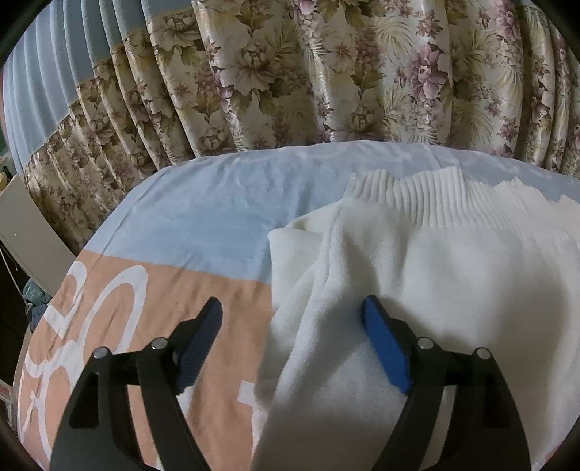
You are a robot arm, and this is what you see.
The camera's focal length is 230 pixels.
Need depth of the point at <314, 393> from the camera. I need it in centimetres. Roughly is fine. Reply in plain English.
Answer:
From the lens, the point at <314, 393> is about 8 cm away.
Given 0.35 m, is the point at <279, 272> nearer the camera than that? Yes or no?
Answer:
yes
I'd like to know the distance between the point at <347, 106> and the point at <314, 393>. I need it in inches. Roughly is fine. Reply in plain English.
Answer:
The segment joining the point at <347, 106> and the point at <314, 393> has a length of 20 in.
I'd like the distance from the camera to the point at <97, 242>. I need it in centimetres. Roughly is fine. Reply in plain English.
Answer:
Along the camera's viewing axis, the point at <97, 242> is 26 cm out.
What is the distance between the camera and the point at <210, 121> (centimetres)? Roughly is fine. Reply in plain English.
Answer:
From the lens, the point at <210, 121> is about 54 cm away.
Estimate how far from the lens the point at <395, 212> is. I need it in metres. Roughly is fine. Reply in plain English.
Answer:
Seen from the camera, the point at <395, 212> lies at a depth of 0.15 m.
